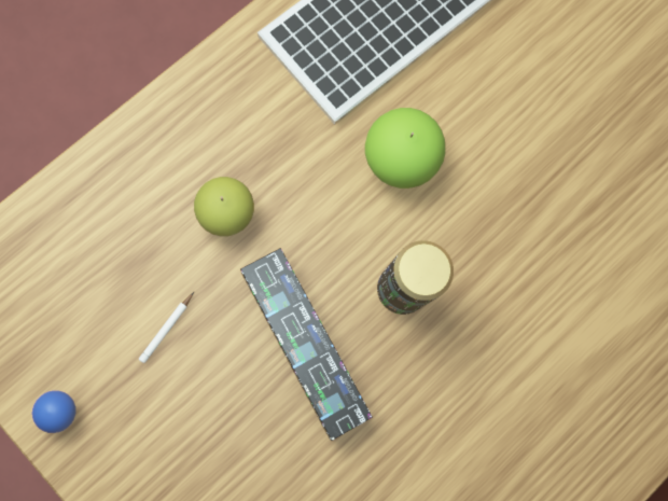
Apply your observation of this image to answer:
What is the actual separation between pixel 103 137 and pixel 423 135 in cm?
33.4

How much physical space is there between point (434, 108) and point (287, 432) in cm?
37.6

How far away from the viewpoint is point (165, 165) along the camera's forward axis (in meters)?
0.843

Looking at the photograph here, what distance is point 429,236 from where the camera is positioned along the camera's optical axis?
0.848 metres

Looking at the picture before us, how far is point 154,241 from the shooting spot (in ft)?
2.716

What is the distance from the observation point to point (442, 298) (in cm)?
83.7

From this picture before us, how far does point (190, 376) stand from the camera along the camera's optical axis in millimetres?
806

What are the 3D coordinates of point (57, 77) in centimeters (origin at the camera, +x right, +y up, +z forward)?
(-55.2, 34.7, 160.1)

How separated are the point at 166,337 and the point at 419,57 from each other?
403mm

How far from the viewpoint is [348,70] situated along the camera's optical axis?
85.9 cm

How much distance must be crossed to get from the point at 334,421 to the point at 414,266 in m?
0.176

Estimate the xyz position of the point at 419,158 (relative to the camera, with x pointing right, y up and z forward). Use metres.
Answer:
(0.084, 0.090, 0.788)

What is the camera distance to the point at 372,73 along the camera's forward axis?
861 millimetres

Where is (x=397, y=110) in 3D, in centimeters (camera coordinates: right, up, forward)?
(6.3, 14.1, 80.6)

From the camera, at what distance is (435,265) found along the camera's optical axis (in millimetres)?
706

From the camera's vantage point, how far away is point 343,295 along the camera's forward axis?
83.1 cm
